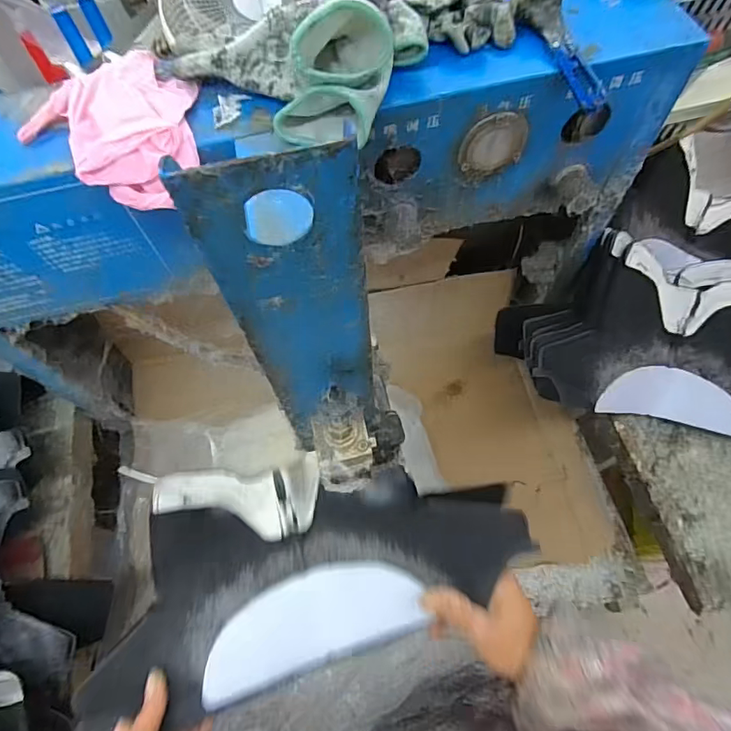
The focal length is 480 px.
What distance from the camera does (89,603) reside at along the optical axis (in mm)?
530

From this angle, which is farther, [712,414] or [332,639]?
[712,414]

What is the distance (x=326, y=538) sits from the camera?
16.79 inches

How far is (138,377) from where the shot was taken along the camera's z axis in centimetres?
72.6

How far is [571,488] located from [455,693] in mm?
292

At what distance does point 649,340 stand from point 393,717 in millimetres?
534

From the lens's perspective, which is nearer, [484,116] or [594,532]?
[484,116]

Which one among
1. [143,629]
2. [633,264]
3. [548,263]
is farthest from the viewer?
[548,263]

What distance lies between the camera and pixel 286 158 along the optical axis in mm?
141

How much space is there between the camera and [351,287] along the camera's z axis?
204 mm

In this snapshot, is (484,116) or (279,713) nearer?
(484,116)

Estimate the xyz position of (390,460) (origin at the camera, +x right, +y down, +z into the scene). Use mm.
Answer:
(19, 75, 377)

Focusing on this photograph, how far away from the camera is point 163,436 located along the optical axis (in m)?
0.699

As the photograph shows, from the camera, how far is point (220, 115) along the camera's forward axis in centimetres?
35.1

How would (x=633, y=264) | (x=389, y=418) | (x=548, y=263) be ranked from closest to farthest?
(x=389, y=418), (x=633, y=264), (x=548, y=263)

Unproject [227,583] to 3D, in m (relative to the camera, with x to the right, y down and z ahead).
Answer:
(-0.118, 0.186, 0.410)

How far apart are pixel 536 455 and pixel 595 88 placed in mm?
471

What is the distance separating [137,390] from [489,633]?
591 mm

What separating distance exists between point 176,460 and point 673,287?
2.268ft

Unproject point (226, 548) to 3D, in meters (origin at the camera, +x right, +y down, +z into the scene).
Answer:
(-0.124, 0.163, 0.425)

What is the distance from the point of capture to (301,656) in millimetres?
393

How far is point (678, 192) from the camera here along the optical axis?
25.26 inches

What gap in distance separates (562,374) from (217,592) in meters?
0.410
